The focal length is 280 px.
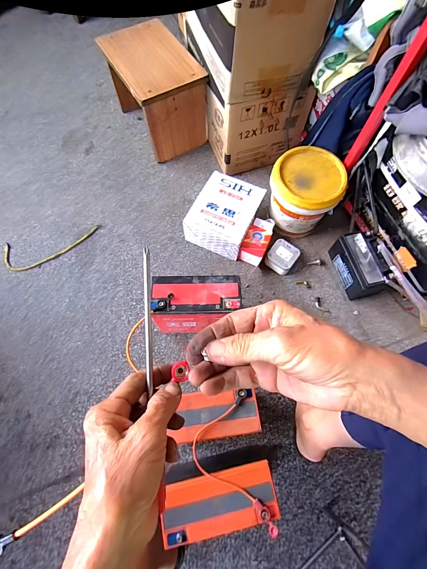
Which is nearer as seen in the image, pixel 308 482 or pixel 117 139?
pixel 308 482

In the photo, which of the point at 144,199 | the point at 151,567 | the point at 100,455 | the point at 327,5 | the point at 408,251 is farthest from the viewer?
the point at 144,199

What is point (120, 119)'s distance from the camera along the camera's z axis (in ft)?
3.119

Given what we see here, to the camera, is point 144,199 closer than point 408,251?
No

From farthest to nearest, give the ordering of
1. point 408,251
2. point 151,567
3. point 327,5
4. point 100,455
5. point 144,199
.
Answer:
point 144,199
point 408,251
point 327,5
point 151,567
point 100,455

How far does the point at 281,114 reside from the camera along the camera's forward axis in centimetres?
72.4

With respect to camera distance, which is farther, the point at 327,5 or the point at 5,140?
the point at 5,140

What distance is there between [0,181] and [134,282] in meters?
0.550

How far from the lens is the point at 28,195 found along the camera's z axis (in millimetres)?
833

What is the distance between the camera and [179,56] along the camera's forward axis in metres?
0.748

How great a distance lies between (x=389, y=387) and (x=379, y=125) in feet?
1.931

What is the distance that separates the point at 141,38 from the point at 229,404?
958mm

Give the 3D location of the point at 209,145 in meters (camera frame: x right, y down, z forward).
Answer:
(-0.014, -0.451, 0.910)

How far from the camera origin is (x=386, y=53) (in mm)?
518

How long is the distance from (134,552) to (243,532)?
1.657 feet

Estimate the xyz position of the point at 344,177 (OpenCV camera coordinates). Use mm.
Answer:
(307, -250, 656)

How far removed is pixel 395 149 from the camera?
1.917 ft

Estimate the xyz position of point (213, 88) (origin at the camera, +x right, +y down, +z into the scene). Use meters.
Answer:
(0.000, -0.502, 0.720)

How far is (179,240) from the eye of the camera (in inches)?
31.07

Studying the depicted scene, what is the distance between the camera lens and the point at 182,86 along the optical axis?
0.723 meters

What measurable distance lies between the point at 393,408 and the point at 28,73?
1.435m

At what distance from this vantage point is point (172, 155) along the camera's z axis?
0.890m

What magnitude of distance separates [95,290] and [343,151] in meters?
0.723
